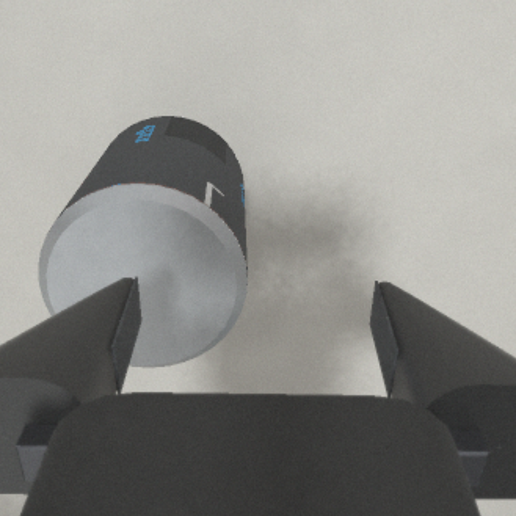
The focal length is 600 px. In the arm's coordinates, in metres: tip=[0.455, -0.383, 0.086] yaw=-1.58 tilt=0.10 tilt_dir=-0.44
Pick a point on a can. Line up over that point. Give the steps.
Can: pixel (157, 236)
Going straight down, the gripper lands at: (246, 139)
Error right in the picture ≈ -0.032 m
Error up in the picture ≈ -0.004 m
Picture right, in the arm's axes = (cos(yaw), sin(yaw)) = (cos(-1.58), sin(-1.58)) = (-0.009, -1.000)
Picture up, in the arm's axes = (-sin(yaw), cos(yaw)) = (1.000, -0.009)
Move = error right × picture right + error up × picture up = -0.032 × (-0.009, -1.000) + (-0.004) × (1.000, -0.009) = (-0.004, 0.032) m
Target = tip + move = (0.455, -0.383) + (-0.004, 0.032) = (0.451, -0.351) m
Length of the move = √((-0.004)² + 0.032²) = 0.032 m
Lined up before the move (within 0.02 m)? 0.032 ≥ 0.02, so no
